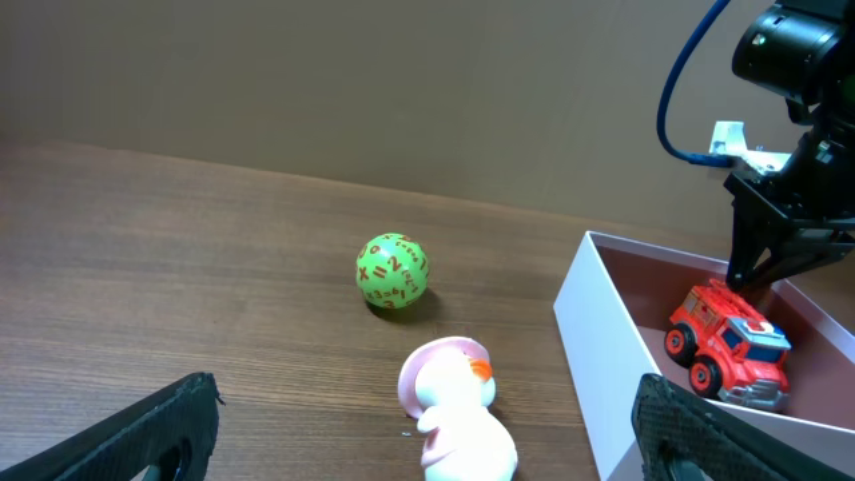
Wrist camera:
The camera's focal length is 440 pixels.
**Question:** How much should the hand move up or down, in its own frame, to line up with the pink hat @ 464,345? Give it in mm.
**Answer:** down: 121 millimetres

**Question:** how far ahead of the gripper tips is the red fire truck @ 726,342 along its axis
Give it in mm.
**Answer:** 202 millimetres

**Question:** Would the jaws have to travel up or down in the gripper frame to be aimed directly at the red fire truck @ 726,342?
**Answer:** down

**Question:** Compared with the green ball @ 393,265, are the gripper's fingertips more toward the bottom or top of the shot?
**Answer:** bottom

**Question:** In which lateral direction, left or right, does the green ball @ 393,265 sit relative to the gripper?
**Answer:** left

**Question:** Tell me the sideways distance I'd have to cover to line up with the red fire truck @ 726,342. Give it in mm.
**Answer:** right: 237 millimetres

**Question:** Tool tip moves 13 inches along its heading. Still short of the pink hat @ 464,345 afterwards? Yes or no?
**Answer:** no

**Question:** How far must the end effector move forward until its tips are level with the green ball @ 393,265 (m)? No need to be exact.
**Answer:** 0.24 metres

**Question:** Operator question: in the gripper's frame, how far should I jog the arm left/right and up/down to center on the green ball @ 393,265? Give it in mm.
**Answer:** left: 29 millimetres, down: 100 millimetres

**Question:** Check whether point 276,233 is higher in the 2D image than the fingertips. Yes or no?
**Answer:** yes

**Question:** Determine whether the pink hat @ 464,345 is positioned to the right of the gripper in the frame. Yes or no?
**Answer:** yes

